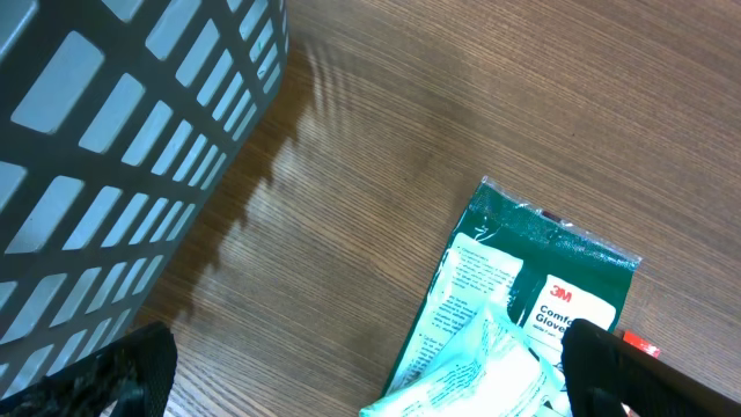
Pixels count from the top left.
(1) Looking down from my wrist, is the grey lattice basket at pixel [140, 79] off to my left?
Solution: Yes
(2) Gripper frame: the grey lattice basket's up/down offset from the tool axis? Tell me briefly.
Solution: Jog 2.2 inches up.
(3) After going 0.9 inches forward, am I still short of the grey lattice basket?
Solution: Yes
